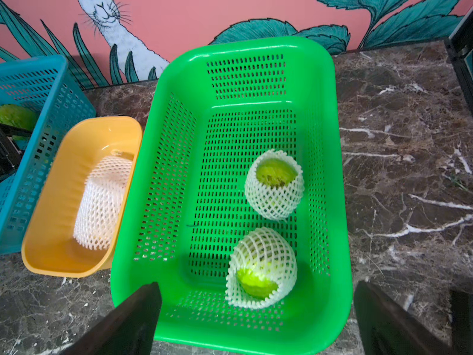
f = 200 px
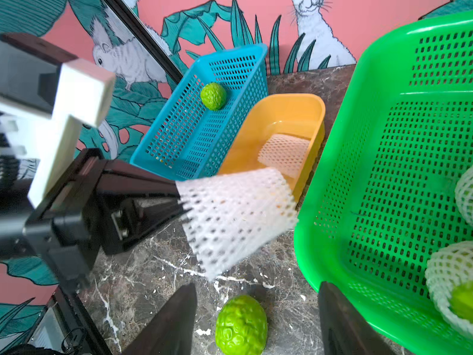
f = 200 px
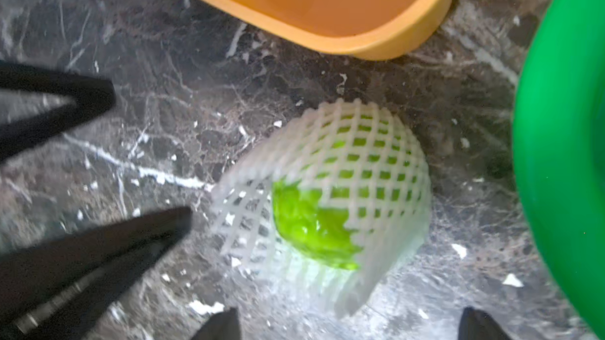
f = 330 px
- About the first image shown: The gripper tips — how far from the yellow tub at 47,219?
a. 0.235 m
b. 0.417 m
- b
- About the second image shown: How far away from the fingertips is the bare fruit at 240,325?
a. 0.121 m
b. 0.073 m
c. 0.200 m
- c
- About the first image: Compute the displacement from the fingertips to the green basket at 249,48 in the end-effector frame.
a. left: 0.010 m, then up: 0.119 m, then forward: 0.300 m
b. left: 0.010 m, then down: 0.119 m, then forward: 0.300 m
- a
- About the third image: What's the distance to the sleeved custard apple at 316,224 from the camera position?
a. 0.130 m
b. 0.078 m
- a
